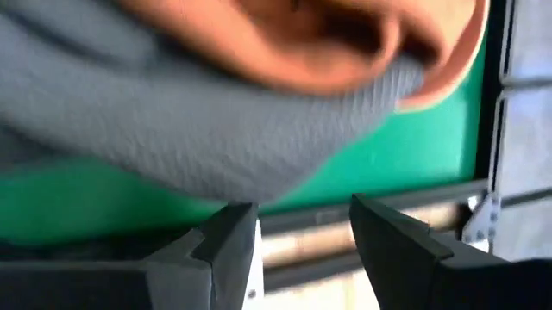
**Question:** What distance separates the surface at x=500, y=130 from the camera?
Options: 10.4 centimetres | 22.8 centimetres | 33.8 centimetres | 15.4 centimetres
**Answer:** 33.8 centimetres

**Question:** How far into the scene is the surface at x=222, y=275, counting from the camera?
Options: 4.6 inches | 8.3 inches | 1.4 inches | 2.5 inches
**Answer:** 2.5 inches

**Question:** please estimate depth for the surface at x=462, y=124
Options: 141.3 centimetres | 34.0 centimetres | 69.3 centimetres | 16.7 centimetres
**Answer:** 34.0 centimetres

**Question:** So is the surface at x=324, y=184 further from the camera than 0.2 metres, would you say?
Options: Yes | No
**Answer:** Yes

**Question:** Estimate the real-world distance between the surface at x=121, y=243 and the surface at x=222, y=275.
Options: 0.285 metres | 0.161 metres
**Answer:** 0.161 metres

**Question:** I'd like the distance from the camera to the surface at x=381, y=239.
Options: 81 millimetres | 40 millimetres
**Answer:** 81 millimetres

